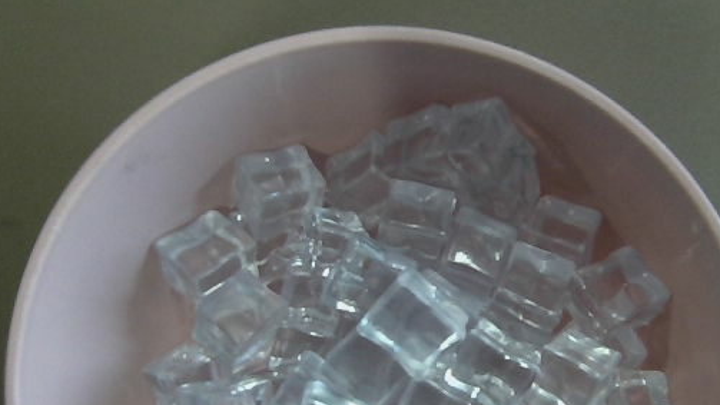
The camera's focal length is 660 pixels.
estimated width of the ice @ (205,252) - 30 mm.
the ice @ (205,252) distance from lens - 218 mm.
